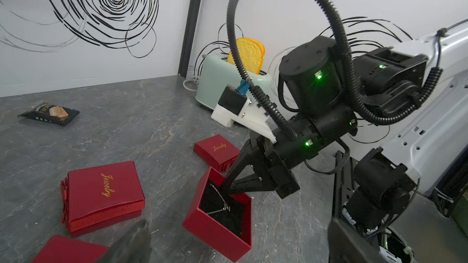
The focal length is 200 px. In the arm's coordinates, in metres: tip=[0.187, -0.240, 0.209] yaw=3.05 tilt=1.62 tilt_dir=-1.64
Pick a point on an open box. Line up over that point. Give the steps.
Open box: at (218, 229)
Going straight down, the gripper lands: below the picture
Offset right in the picture ≈ 0.013 m
Offset up in the picture ≈ 0.090 m
Picture right, in the arm's axes = (cos(yaw), sin(yaw)) = (cos(3.05), sin(3.05)) = (-0.996, 0.091)
Picture up, in the arm's axes = (-sin(yaw), cos(yaw)) = (-0.091, -0.996)
Move = offset right * picture right + offset up * picture up = 0.013 * (-0.996, 0.091) + 0.090 * (-0.091, -0.996) = (-0.021, -0.088) m
Target = tip + move = (0.187, -0.240) + (-0.021, -0.088) = (0.166, -0.328) m
Distance to move = sqrt((-0.021)^2 + (-0.088)^2) = 0.090 m
Already lined up (within 0.02 m)? 0.090 >= 0.02, so no
